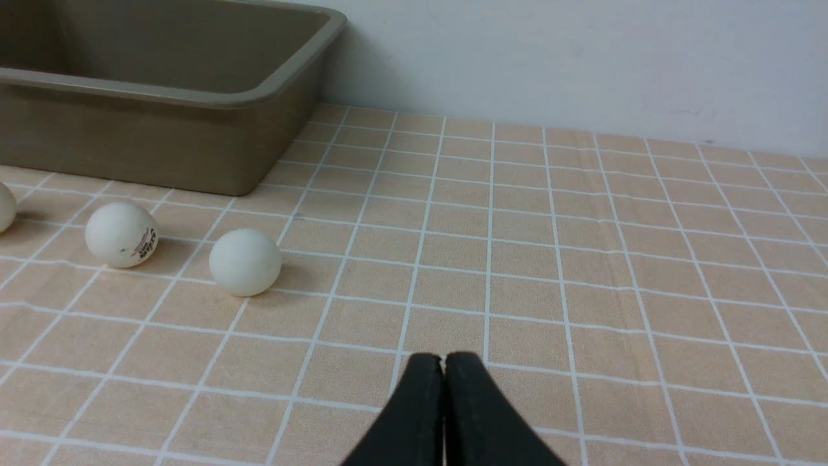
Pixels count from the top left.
The real width of the table tennis ball seen at (246, 256) is roughly 1.5 inches.
Seen from the camera, the table tennis ball seen at (246, 256) lies at a depth of 13.0 inches.
